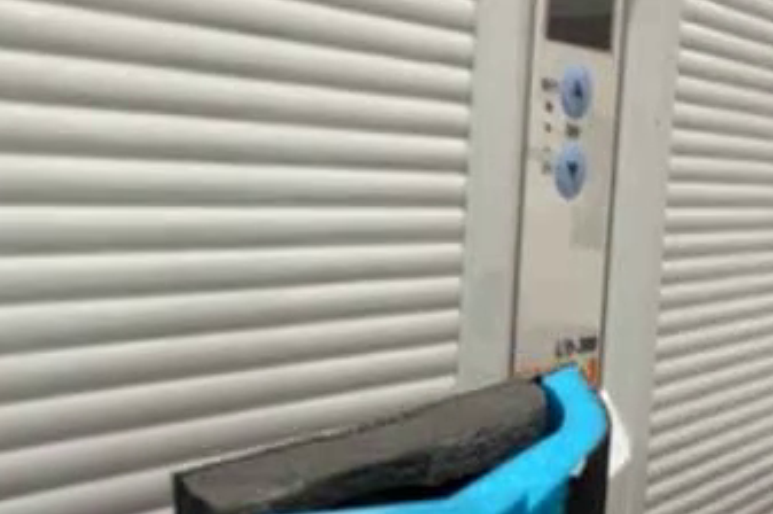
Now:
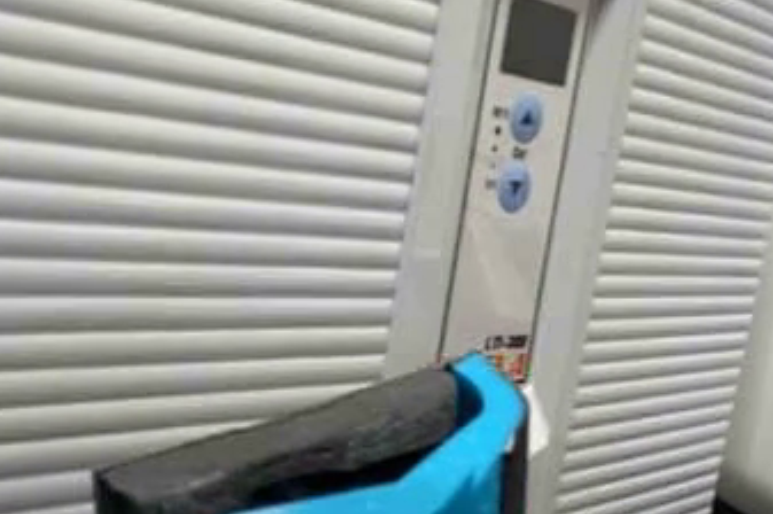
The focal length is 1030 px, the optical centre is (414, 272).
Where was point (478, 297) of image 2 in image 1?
[544, 297]
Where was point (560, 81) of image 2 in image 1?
[607, 46]
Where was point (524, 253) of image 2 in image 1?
[586, 244]
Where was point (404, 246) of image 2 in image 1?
[466, 245]
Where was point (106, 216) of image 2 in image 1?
[129, 240]
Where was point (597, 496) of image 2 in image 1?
[679, 510]
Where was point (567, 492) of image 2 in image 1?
[654, 505]
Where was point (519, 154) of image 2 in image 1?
[572, 132]
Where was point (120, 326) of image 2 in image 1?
[157, 374]
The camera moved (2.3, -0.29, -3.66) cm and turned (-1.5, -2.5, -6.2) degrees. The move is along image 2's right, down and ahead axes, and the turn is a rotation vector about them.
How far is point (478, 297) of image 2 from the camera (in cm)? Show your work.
Match in image 1: (544, 297)
Lens distortion: small
Corrected for the turn = (544, 297) rotated by (1.5, 2.5, 6.2) degrees = (588, 287)
Disparity in x = 588 − 478 = 110 px
Pixels from centre = 588 − 414 = 174 px
Depth = (focal length × move right − pixels from centre × move ahead) ÷ disparity = (1030 × 2.3 − 174 × (-3.66)) ÷ 110 = (2369 − (-636.84)) ÷ 110 = 3005.84 ÷ 110 = 27.3 cm
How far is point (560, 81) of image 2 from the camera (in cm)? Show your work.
Match in image 1: (607, 46)
Lens distortion: small
Corrected for the turn = (607, 46) rotated by (1.5, 2.5, 6.2) degrees = (680, 40)
Disparity in x = 680 − 560 = 120 px
Pixels from centre = 680 − 414 = 266 px
Depth = (focal length × move right − pixels from centre × move ahead) ÷ disparity = (1030 × 2.3 − 266 × (-3.66)) ÷ 120 = (2369 − (-973.56)) ÷ 120 = 3342.56 ÷ 120 = 27.9 cm
